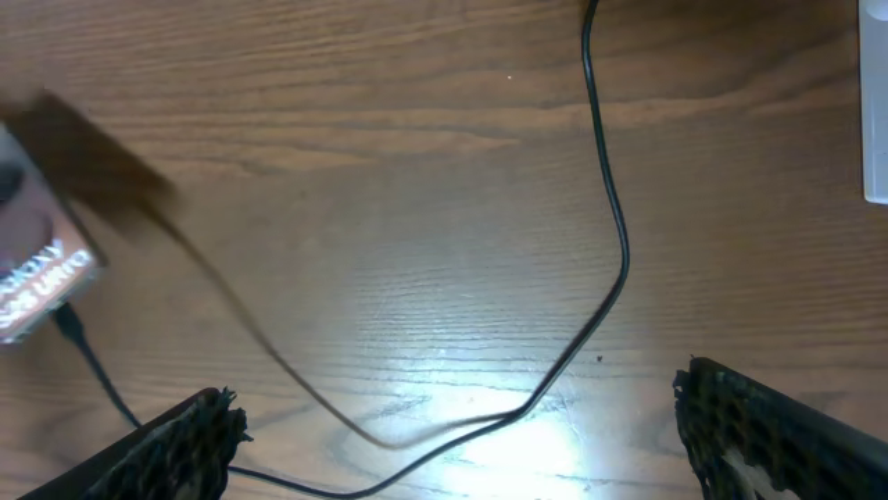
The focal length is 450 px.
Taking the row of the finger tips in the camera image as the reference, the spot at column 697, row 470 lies below it.
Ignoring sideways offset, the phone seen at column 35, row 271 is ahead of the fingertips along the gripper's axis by 7 inches.
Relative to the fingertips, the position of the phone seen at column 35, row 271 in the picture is higher.
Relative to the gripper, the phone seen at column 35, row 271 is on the left.
